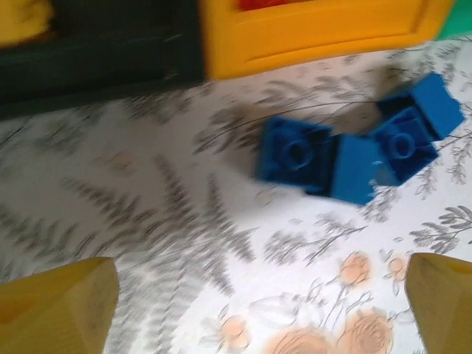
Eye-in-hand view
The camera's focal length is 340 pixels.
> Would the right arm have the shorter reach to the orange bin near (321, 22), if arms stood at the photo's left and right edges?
Yes.
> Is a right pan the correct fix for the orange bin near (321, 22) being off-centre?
Yes.
